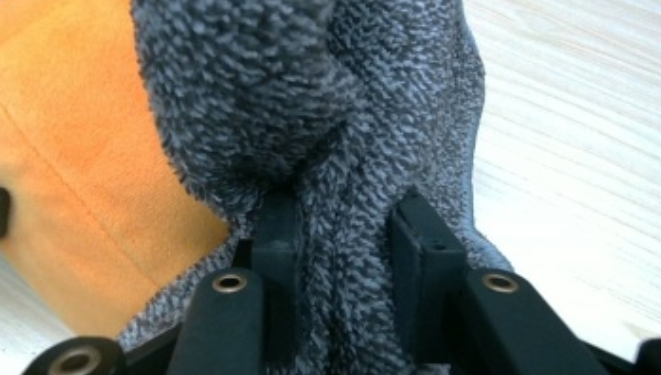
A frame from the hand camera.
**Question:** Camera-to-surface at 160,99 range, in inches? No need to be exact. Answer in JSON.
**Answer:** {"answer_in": 3}

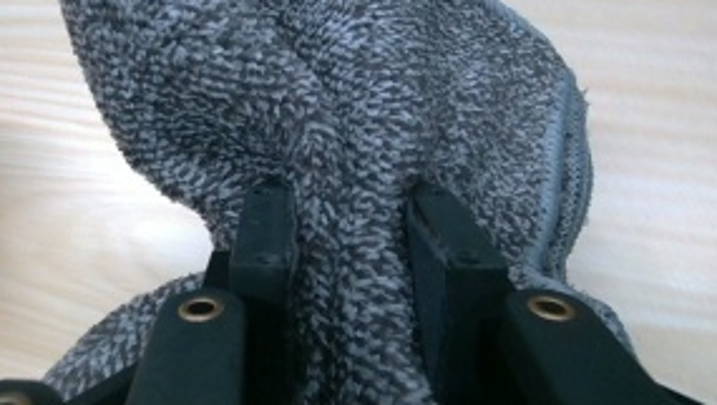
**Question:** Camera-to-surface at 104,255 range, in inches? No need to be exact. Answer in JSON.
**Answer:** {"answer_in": 7}

